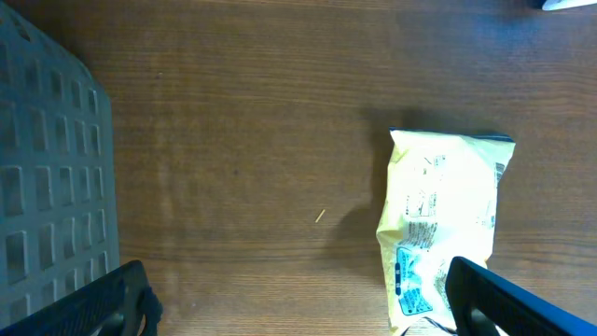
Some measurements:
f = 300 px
Query: Along the gripper's pointing direction, how far is the fingertip plane from the grey basket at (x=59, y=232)?
(A) 4.1 inches
(B) 5.7 inches
(C) 8.0 inches
Result: (A)
Query: Relative to the gripper, how far over to the left or right is the grey basket?
(A) left: 6.8 inches
(B) right: 6.8 inches
Result: (A)
